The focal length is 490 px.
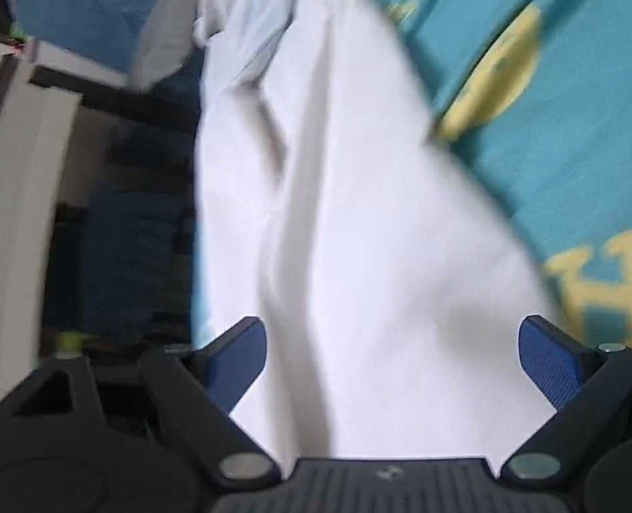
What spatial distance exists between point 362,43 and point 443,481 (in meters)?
0.281

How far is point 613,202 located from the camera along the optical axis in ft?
0.502

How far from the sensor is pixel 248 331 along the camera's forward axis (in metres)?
0.123

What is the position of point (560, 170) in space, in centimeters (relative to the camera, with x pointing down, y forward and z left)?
(-3.3, 17.4, -9.5)

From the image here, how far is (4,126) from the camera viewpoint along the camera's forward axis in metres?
0.783

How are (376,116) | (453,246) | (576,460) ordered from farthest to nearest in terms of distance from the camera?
1. (376,116)
2. (453,246)
3. (576,460)

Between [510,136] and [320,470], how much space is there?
177 millimetres

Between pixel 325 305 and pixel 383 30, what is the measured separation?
0.545 ft

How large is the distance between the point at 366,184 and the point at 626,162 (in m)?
0.142

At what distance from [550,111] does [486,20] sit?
62 mm

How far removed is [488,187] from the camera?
0.202 meters

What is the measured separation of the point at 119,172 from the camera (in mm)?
1588

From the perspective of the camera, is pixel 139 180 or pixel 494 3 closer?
pixel 494 3

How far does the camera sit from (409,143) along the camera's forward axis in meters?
0.235

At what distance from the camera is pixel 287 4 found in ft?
1.281

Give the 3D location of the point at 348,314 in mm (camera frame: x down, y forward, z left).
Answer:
(30, 259, -17)

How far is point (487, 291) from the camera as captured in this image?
0.613 ft

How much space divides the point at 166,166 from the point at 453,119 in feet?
5.246

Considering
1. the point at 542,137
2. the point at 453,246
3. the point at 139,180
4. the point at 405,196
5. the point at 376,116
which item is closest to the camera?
the point at 542,137

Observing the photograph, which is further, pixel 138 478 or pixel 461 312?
pixel 461 312

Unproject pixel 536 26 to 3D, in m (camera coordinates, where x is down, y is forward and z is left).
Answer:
(-0.099, 0.180, -0.093)

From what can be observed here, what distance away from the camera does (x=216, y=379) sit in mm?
101

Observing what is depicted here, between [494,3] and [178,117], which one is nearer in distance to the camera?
[494,3]
